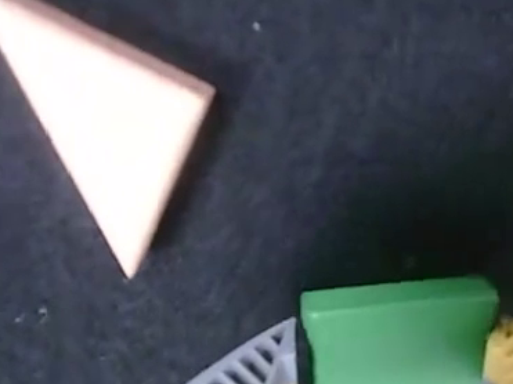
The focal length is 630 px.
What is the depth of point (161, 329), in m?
0.120
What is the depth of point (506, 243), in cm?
11.3
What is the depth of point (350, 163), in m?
0.106
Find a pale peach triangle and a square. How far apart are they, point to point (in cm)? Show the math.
Pale peach triangle: pixel (101, 115), depth ≈ 9.3 cm
Square: pixel (396, 381), depth ≈ 11.6 cm
Gap in the image plane ≈ 6.3 cm
Depth gap = 11.6 - 9.3 = 2.3 cm
Straight-line distance = √(gap in the image plane² + depth gap²) = √(6.3² + 2.3²) = 6.7 cm
